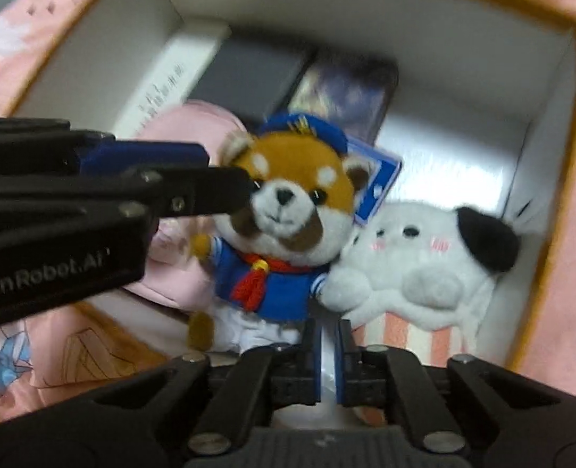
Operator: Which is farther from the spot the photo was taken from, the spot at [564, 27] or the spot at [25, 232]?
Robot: The spot at [564, 27].
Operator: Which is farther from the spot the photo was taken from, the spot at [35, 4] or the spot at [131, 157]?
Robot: The spot at [35, 4].
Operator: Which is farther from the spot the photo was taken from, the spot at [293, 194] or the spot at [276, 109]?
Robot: The spot at [276, 109].
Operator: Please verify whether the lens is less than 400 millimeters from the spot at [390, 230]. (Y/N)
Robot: Y.
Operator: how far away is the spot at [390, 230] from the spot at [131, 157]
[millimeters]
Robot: 116 millimeters.
